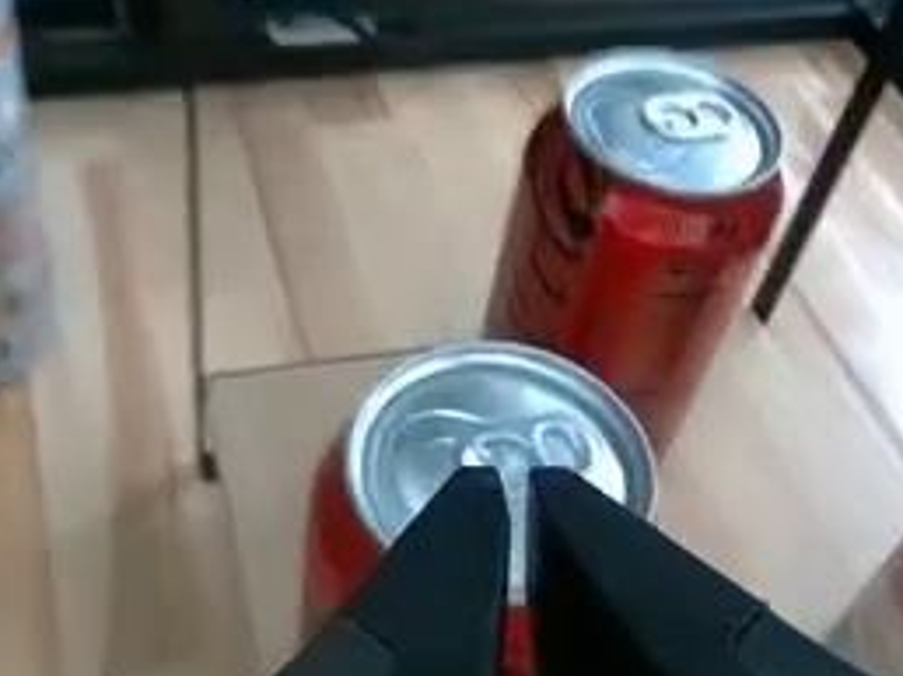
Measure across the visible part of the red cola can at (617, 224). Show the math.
Actual size ≈ 6.1 cm
Opposite edges: (522, 177), (747, 290)
Size in the image = sqrt((747 - 522)^2 + (290 - 177)^2) = 252 px
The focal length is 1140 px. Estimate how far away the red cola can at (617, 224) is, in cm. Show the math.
Depth = focal length * actual size / size in the image = 1140 * 6.1 / 252 = 27.6 cm
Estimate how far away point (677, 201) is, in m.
0.256
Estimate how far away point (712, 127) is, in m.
0.272
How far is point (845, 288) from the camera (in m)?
0.490
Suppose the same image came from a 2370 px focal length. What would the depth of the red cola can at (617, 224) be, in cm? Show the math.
Depth = focal length * actual size / size in the image = 2370 * 6.1 / 252 = 57.4 cm
